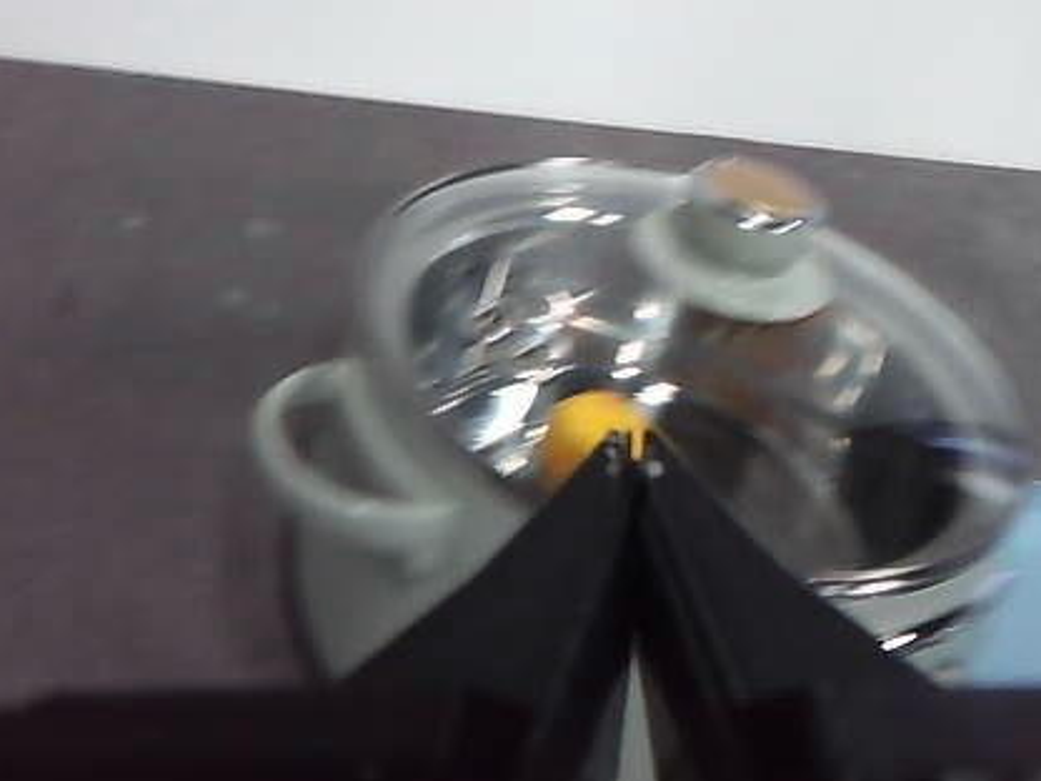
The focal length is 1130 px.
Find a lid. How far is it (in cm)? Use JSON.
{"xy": [839, 406], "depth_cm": 46.6}
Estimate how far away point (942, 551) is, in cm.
35.2
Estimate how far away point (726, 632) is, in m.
0.085
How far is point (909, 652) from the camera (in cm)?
33.1
